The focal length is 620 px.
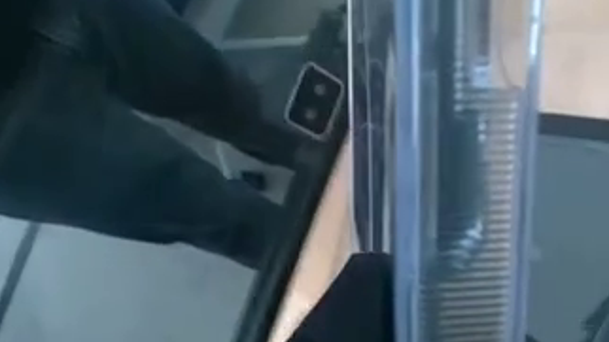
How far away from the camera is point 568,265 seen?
0.320 meters

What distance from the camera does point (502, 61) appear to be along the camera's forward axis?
54mm

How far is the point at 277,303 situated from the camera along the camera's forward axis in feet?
1.433

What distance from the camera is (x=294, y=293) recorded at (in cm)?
42.8

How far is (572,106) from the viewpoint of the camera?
0.346 metres

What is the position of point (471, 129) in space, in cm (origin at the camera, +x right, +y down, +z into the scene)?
(1.5, -0.4, 5.5)

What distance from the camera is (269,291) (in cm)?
43.8

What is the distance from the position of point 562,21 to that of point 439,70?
1.152ft

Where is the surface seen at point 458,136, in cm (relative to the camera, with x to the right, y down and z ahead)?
(1.4, -0.3, 5.5)

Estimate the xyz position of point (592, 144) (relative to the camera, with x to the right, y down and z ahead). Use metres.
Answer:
(0.162, -0.015, 0.331)

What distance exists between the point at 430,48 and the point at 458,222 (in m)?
0.016

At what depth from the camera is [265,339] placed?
0.436m

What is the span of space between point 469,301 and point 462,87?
0.066ft

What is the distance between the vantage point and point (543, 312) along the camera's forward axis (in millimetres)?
323

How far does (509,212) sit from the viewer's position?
0.183 ft
